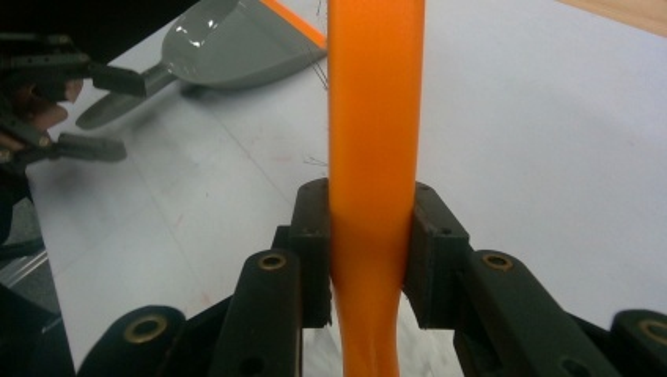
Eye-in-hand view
Q1. How far off is the spot at (x=559, y=291) from whoever took this picture?
A1. Roughly 19.7 centimetres from the viewpoint.

Q2. What's the camera depth reading for the spot at (x=362, y=137)?
A2. It's 8.0 centimetres away.

Q3. Give the range difference of the spot at (x=46, y=206) relative to the spot at (x=414, y=231).
A3. The spot at (x=46, y=206) is 25.3 centimetres farther back.

Q4. I need to know which is nearer the camera, the spot at (x=644, y=49) or the spot at (x=425, y=255).
A4. The spot at (x=425, y=255) is closer to the camera.

Q5. What depth does the camera see the spot at (x=310, y=234) at?
A5. The spot at (x=310, y=234) sits about 7.6 centimetres away.

Q6. Distance, the spot at (x=46, y=206) to the spot at (x=362, y=137)?
A6. Best guess: 39.0 centimetres.

Q7. How far are the spot at (x=644, y=49) and the spot at (x=559, y=291) from each other?
A7. Estimated: 20.4 centimetres.

